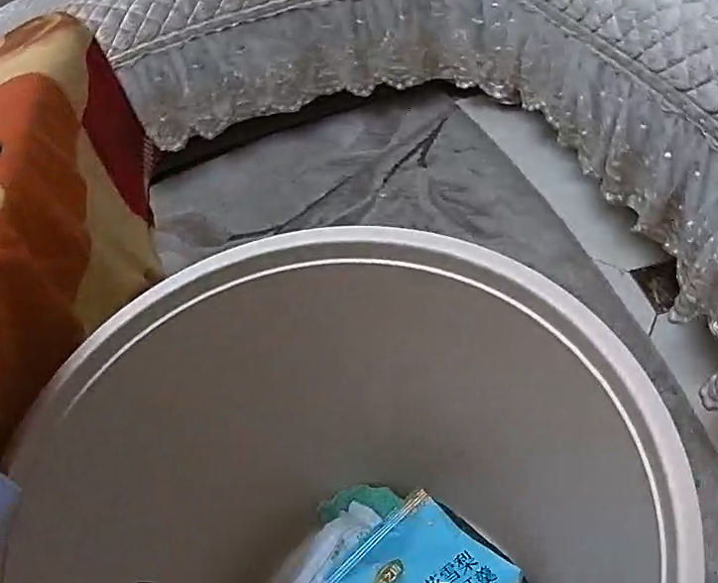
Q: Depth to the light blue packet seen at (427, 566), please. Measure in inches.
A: About 12.5 inches from the camera.
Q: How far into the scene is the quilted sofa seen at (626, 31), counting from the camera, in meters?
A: It's about 0.598 meters away.
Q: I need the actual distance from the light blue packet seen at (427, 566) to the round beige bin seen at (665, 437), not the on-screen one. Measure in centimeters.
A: Roughly 19.1 centimeters in a straight line.
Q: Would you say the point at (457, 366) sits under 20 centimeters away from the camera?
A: no
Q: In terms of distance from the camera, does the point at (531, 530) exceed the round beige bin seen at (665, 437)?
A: yes
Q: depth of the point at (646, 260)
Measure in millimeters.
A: That's 779 millimeters.
